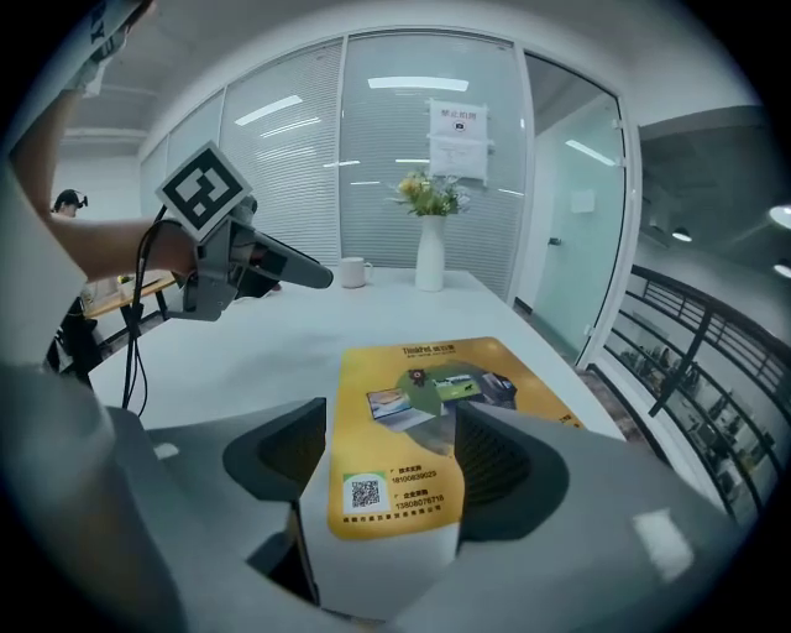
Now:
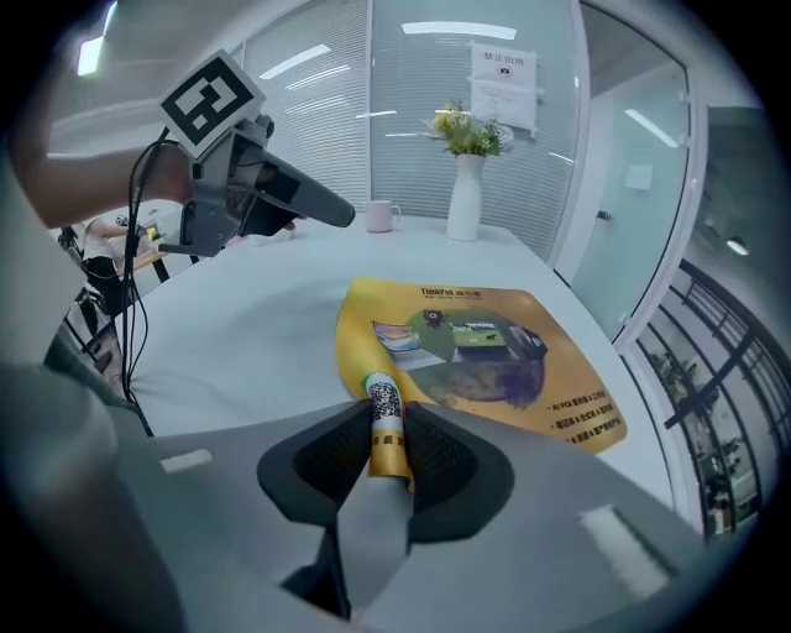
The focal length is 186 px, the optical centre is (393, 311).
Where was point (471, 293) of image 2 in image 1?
[446, 347]
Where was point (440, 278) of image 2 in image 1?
[417, 336]
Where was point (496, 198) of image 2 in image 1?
[456, 243]
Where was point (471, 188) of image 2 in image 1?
[435, 245]
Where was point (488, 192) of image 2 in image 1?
[449, 238]
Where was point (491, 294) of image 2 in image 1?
[463, 346]
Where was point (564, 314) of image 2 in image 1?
[527, 353]
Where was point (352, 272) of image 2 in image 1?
[336, 335]
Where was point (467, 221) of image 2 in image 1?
[434, 273]
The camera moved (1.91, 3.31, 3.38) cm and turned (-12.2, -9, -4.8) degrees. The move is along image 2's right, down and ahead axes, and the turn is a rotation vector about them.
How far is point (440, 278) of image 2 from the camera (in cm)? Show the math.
Match in image 1: (417, 336)
Lens distortion: small
With the camera's turn undone = (417, 336) rotated by (12.2, 9, 4.8) degrees = (447, 300)
Disparity in y = 300 - 278 = 22 px
Pixels from centre = 300 - 311 = -11 px
Depth = (focal length * move down - pixels from centre * move ahead) / disparity = (186 * 3.31 - (-11) * 3.38) / 22 = (615.66 - (-37.18)) / 22 = 652.84 / 22 = 29.7 cm
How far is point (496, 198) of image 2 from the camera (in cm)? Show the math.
Match in image 1: (456, 243)
Lens distortion: too large to triangulate
Depth by eye ~ 80.6 cm
